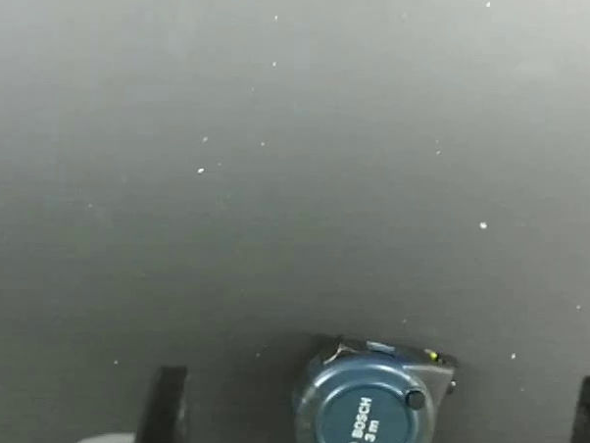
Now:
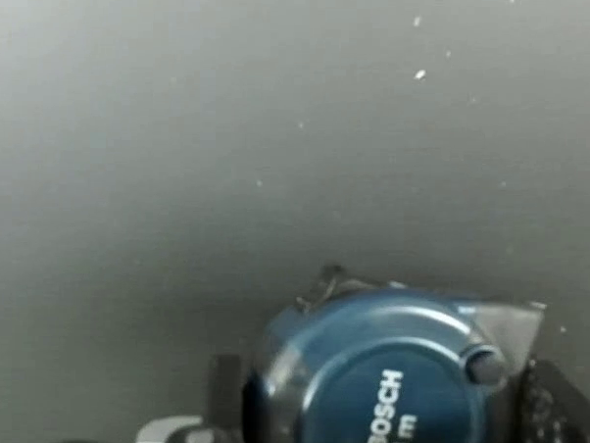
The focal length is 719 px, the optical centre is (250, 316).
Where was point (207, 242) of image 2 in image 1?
[49, 232]
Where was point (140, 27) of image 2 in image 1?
[41, 90]
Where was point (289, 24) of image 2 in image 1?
[130, 116]
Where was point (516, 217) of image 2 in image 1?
[244, 274]
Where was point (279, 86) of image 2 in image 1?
[116, 150]
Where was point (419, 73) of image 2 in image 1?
[202, 169]
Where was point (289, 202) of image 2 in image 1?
[107, 222]
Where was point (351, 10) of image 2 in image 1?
[168, 119]
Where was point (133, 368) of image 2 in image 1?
out of view
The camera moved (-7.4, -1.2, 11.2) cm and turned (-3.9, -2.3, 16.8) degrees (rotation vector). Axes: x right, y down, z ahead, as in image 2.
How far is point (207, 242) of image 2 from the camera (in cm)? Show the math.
In image 1: (49, 232)
Lens distortion: small
Without the rotation = (49, 232) rotated by (3.9, 2.3, -16.8) degrees = (55, 241)
Parallax in x = 55 − 207 = -152 px
Pixels from centre = 55 − 250 = -195 px
Depth = (focal length × move right − pixels from centre × move ahead) / parallax = (719 × (-7.4) − (-195) × 11.2) / (-152) = (-5320.6 − (-2184)) / (-152) = -3136.6 / (-152) = 20.6 cm
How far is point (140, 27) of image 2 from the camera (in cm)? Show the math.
In image 1: (41, 90)
Lens distortion: small
Without the rotation = (41, 90) rotated by (3.9, 2.3, -16.8) degrees = (4, 106)
Parallax in x = 4 − 140 = -136 px
Pixels from centre = 4 − 250 = -246 px
Depth = (focal length × move right − pixels from centre × move ahead) / parallax = (719 × (-7.4) − (-246) × 11.2) / (-136) = (-5320.6 − (-2755.2)) / (-136) = -2565.4 / (-136) = 18.9 cm
